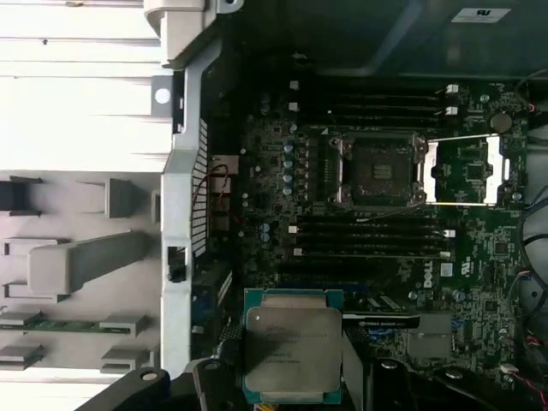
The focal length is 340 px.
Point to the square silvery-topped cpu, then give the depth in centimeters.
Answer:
(292, 346), 14.6 centimeters

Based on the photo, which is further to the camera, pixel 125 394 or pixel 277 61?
pixel 277 61

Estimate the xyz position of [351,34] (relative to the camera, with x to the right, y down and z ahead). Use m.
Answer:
(0.058, -0.131, 0.252)

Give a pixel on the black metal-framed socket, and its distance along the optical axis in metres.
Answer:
(380,171), 0.330 metres

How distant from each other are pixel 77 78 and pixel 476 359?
1.645 feet

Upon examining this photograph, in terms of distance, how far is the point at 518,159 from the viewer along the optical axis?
33.1 centimetres

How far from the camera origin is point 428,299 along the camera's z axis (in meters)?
0.336

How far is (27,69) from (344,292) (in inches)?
15.65

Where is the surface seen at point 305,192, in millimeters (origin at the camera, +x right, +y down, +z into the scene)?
(31, -17, 332)

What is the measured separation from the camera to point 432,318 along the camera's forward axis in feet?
1.074

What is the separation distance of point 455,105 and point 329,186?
13.9cm

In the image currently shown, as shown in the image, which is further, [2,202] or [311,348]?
[2,202]

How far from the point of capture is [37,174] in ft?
1.141

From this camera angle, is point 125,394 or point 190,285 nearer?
point 125,394

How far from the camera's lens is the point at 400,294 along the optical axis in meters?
0.336

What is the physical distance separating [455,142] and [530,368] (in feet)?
0.775

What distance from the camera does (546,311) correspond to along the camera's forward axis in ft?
1.092

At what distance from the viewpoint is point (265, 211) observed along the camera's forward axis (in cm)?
33.4

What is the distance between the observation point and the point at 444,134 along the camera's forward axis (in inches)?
13.03
